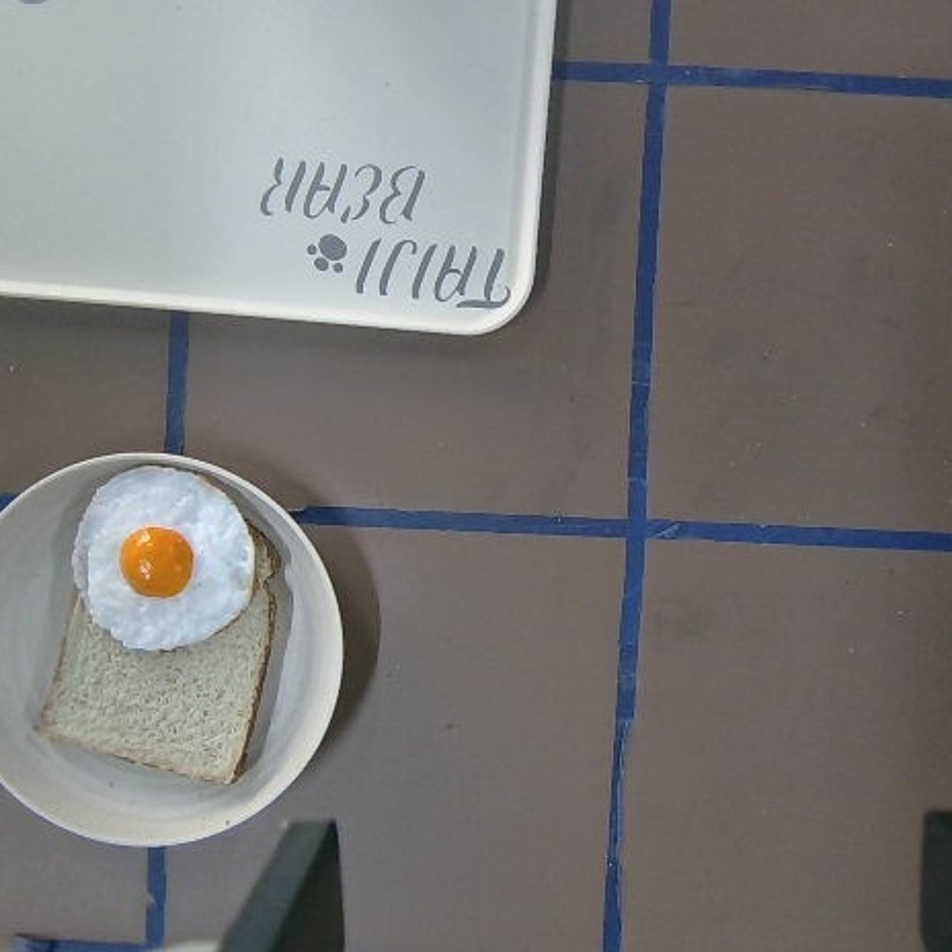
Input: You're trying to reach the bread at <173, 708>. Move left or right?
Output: Left.
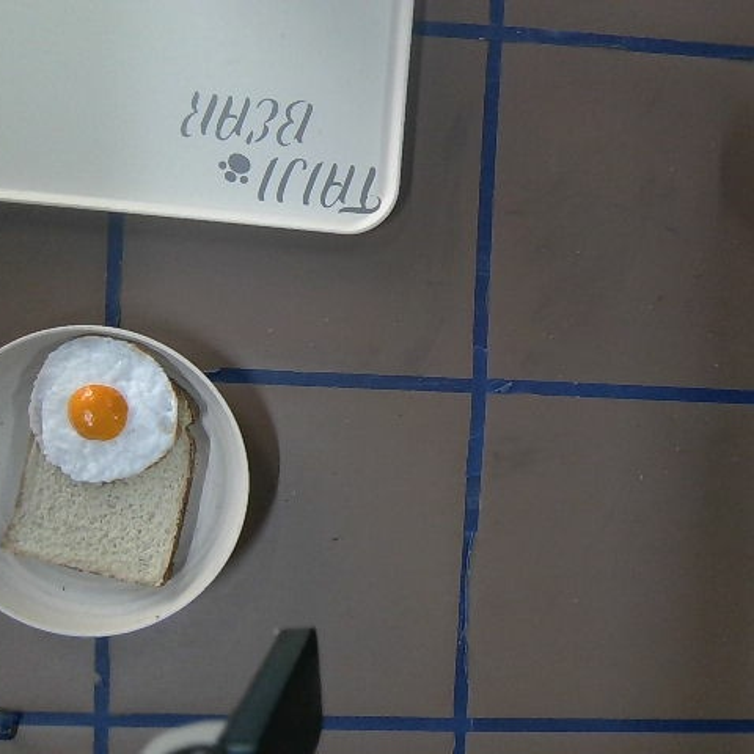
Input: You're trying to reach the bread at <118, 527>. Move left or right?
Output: Left.
